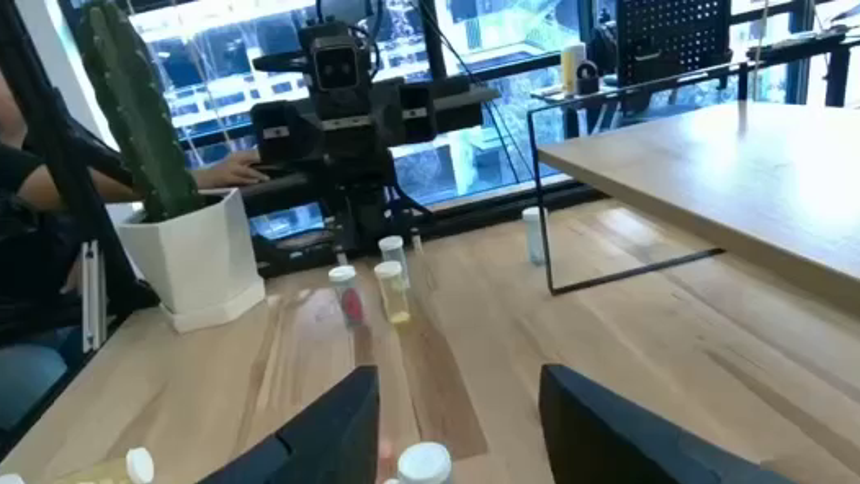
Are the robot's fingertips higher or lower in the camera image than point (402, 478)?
Higher
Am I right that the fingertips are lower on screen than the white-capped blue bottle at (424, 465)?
No
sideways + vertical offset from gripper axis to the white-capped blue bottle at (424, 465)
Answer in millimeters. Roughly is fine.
Left 7 millimeters and down 115 millimeters
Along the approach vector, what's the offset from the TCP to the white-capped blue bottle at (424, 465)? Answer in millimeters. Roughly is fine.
119 millimeters
